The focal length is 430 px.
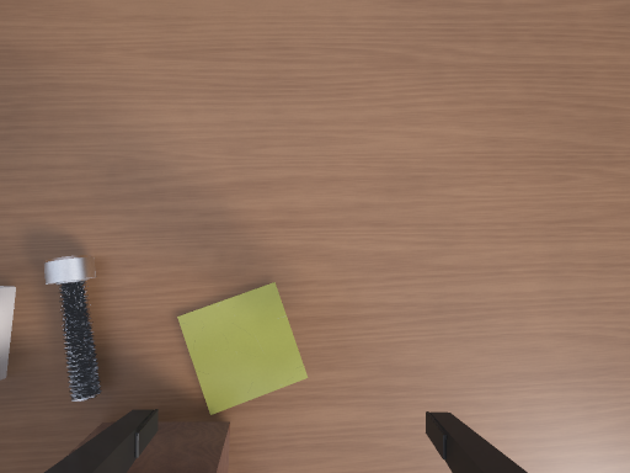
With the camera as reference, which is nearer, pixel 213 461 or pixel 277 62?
pixel 213 461

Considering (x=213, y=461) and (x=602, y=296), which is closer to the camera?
(x=213, y=461)

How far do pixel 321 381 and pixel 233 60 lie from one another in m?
0.154

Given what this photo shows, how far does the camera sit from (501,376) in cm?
20.7

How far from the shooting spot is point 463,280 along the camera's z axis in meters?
0.208

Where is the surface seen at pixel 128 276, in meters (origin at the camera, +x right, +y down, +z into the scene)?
(-0.083, 0.018, 0.193)

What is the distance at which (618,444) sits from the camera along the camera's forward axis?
0.210 m

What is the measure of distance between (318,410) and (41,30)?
0.213m

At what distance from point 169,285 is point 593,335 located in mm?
204

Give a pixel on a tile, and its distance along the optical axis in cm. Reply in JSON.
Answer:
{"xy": [243, 347], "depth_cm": 19.4}

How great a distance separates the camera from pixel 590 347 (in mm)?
212

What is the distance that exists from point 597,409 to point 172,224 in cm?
22.0

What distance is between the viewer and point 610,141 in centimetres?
22.0

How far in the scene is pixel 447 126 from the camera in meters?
0.212

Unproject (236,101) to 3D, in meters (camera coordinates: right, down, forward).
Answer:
(-0.037, -0.063, 0.203)

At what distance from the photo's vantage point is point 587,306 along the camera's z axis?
0.213 m

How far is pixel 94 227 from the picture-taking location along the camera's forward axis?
193 mm

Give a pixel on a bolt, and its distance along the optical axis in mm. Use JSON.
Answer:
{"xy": [76, 323], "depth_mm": 178}

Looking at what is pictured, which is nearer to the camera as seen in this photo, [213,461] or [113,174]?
[213,461]
